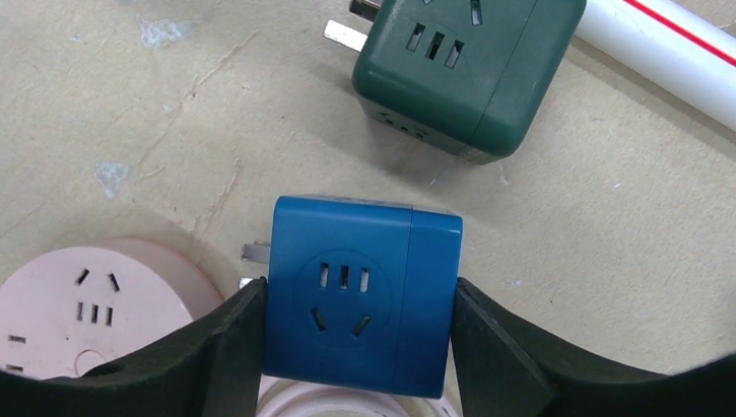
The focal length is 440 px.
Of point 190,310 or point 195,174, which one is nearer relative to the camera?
point 190,310

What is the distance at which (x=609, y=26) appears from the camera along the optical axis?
0.16m

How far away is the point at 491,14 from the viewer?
0.434ft

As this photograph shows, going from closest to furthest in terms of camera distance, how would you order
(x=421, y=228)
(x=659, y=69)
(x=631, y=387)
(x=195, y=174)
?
1. (x=631, y=387)
2. (x=421, y=228)
3. (x=659, y=69)
4. (x=195, y=174)

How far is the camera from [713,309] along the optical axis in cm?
18.3

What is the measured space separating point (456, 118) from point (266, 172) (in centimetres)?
9.6

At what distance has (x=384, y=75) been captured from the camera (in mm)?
136

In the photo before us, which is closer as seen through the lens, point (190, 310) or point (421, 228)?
point (421, 228)

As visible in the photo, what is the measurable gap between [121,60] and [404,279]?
0.550ft

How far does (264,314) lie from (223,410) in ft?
0.13

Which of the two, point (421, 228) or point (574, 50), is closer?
point (421, 228)

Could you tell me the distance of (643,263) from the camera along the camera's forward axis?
185 millimetres

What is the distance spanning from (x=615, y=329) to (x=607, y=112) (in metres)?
0.09

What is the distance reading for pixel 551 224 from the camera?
187mm

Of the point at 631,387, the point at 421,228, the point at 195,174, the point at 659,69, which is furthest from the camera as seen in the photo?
the point at 195,174

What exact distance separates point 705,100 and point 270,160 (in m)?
0.17

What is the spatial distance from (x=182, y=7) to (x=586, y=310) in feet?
0.73

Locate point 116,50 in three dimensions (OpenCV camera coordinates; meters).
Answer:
(-0.116, -0.073, 0.201)

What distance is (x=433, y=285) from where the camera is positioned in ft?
0.44

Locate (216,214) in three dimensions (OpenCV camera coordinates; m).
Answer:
(-0.069, 0.003, 0.199)

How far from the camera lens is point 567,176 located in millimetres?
186

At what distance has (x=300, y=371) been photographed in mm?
136

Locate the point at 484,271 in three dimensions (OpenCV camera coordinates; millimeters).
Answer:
(50, 27, 190)
